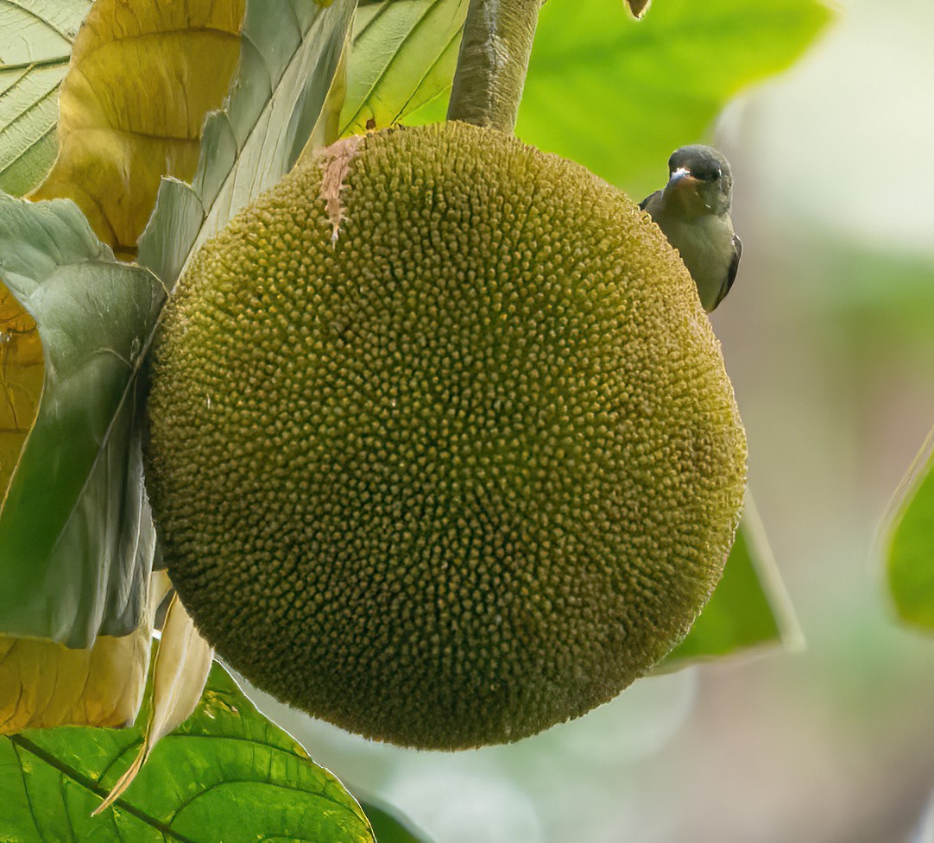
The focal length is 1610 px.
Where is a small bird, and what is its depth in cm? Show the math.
Position in the image: (698, 218)
Edges: (685, 147), (716, 306)
Span in pixels = sqrt((716 - 685)^2 + (306 - 147)^2) = 162 px
True span: about 6.9 cm
Distance = focal length * true span / span in pixels = 1610 * 6.9 / 162 = 68.6 cm
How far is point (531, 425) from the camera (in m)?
0.476
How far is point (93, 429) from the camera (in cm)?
47.8
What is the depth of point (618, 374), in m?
0.482
